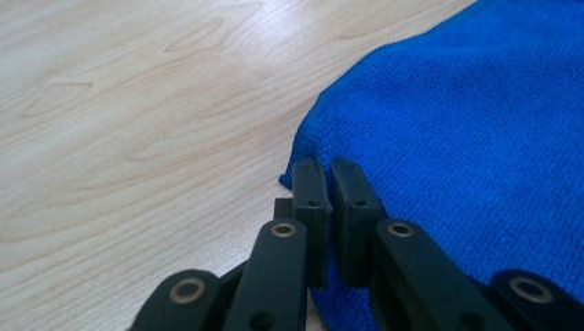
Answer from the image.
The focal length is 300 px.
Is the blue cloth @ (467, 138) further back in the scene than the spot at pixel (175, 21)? No.
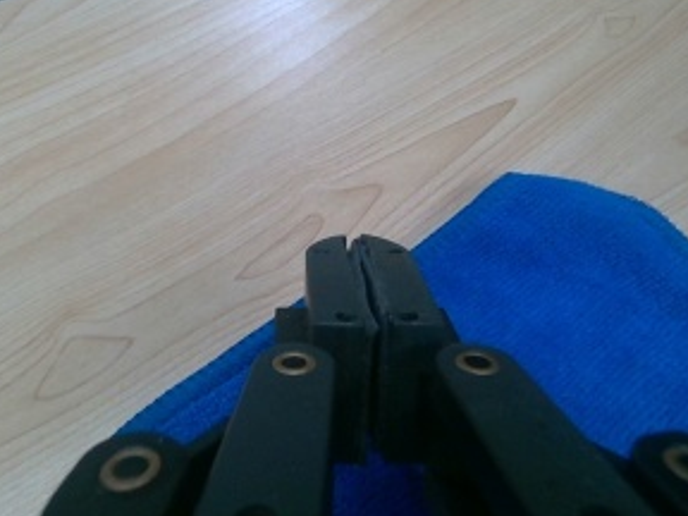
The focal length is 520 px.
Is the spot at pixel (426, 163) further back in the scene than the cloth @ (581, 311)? Yes.
